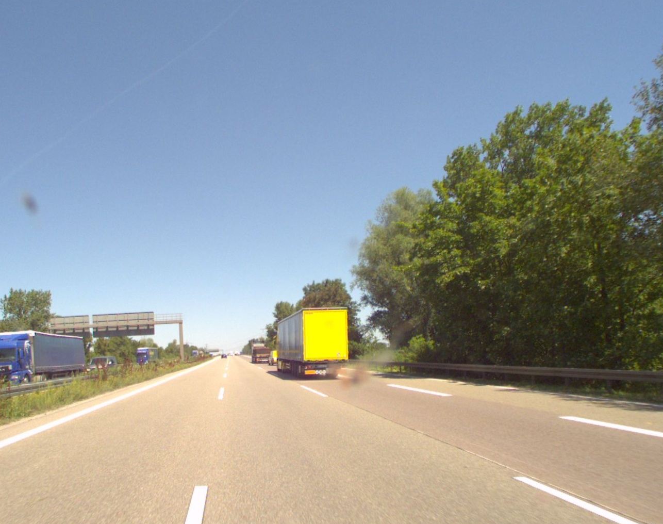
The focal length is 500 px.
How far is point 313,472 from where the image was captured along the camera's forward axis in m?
6.13

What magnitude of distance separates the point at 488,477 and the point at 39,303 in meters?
80.9

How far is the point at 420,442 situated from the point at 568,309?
49.4 ft

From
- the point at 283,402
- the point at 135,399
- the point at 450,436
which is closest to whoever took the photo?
the point at 450,436

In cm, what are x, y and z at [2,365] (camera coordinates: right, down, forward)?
(-2335, 695, 3118)

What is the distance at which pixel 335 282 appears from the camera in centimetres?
8108

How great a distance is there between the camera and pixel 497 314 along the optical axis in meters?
28.0

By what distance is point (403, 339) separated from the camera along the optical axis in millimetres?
64144

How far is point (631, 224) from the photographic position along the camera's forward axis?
2153 cm

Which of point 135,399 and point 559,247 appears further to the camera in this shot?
point 559,247

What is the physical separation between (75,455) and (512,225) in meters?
22.0

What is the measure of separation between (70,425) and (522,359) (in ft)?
68.9

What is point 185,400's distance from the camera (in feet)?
53.6

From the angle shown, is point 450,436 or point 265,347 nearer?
point 450,436

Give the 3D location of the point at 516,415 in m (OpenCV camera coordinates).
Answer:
(4.05, 3.48, 11.90)

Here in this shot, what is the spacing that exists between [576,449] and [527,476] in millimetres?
2140

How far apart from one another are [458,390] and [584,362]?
17.3 ft

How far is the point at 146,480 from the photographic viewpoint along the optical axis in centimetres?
549

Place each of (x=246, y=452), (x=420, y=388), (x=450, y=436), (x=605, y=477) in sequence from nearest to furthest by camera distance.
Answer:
(x=605, y=477) → (x=246, y=452) → (x=450, y=436) → (x=420, y=388)

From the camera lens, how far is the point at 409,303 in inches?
2481

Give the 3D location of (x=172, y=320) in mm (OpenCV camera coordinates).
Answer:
(-23988, 8454, 72060)

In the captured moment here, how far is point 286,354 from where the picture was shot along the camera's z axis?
3656 centimetres

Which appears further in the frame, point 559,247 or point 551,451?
point 559,247
